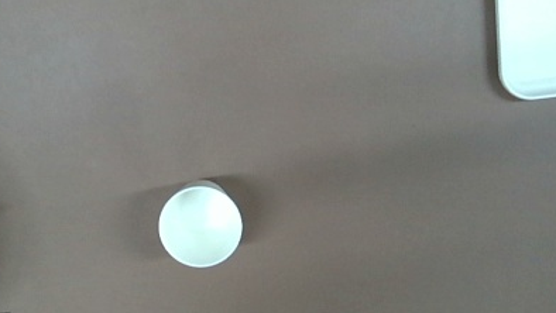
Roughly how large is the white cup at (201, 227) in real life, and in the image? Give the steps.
Physical size ≈ 7.7 cm
Endpoints: (171, 197), (229, 255)
Size in pixels = sqrt((229 - 171)^2 + (255 - 197)^2) = 82 px
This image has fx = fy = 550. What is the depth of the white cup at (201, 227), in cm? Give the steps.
Depth = focal length * physical size / size in pixels = 550 * 7.7 / 82 = 51.6 cm
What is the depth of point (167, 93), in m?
0.575
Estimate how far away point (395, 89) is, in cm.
57.5
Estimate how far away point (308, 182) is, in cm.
58.7
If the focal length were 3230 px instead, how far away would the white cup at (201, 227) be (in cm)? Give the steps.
Depth = focal length * physical size / size in pixels = 3230 * 7.7 / 82 = 303.3 cm
